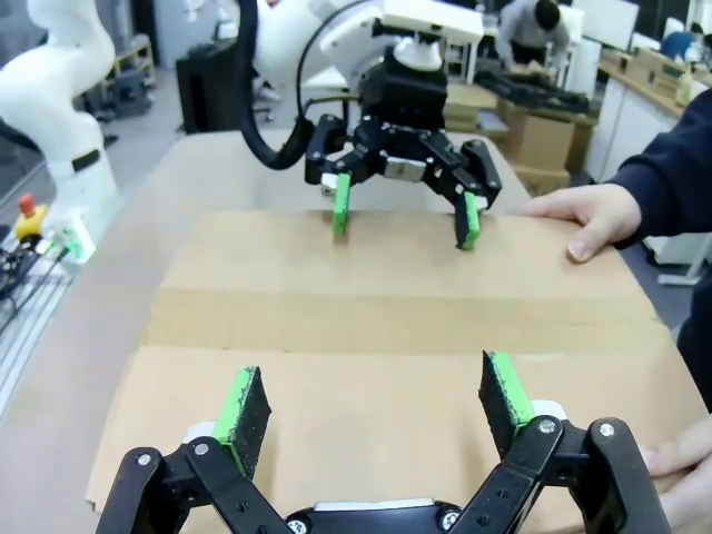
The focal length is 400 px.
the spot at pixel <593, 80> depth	348.7 cm
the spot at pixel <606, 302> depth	24.2 cm
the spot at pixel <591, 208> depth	29.8 cm
